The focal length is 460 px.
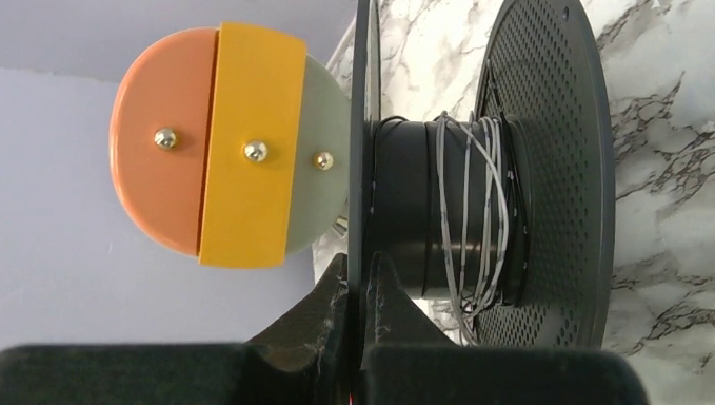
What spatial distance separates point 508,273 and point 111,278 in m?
0.556

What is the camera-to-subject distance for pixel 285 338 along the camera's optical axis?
0.263 ft

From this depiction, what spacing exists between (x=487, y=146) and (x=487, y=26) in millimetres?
217

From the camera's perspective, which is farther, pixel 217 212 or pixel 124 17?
pixel 124 17

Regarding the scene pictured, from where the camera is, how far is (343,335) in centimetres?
8.1

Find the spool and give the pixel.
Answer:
(558, 158)

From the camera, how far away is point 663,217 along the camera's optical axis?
0.221 metres

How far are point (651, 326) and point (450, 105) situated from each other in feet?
0.763

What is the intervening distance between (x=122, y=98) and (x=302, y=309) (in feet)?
1.292

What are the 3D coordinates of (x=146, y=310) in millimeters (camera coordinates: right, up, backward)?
(-263, -135, -586)

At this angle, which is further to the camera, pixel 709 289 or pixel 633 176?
pixel 633 176

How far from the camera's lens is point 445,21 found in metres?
0.404

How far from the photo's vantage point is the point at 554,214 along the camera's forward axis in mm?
141

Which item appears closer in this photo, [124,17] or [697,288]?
[697,288]

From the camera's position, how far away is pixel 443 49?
40.4 centimetres

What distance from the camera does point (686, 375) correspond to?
0.207 metres

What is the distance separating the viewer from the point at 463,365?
0.107ft

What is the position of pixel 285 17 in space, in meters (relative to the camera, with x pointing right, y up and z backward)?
(-0.091, 0.237, -0.591)
